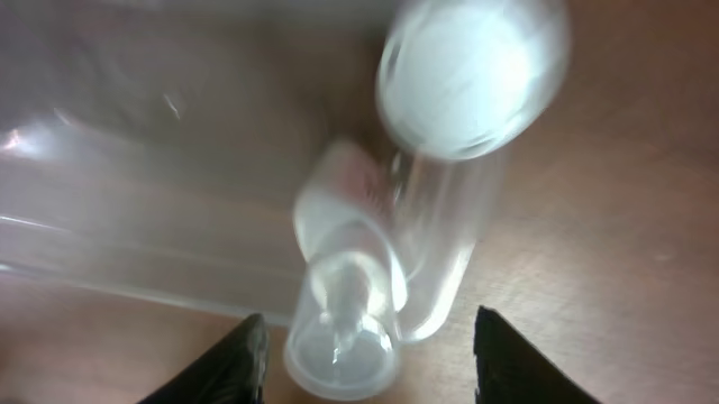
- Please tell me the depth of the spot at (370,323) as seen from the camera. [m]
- Estimated at 0.114 metres.
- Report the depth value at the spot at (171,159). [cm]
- It's 24.1 centimetres away.
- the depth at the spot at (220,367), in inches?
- About 2.7 inches.
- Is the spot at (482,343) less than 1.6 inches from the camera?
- No
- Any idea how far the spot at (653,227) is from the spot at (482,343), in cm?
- Around 22.5 centimetres.
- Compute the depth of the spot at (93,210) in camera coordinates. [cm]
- The spot at (93,210) sits about 25.5 centimetres away.
